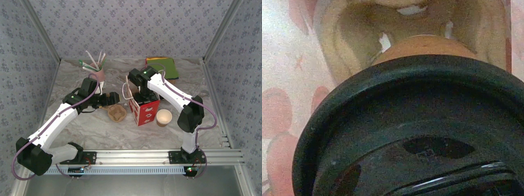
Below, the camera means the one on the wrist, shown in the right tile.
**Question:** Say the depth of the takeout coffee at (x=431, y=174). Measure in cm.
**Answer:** 7 centimetres

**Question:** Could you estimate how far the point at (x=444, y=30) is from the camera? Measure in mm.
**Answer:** 207 millimetres

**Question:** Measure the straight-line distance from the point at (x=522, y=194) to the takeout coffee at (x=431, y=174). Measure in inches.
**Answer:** 1 inch

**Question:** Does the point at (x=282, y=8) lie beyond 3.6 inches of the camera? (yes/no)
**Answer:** yes

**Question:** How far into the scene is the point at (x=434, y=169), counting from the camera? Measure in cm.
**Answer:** 7 centimetres

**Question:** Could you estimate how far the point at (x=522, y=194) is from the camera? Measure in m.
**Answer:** 0.07 metres

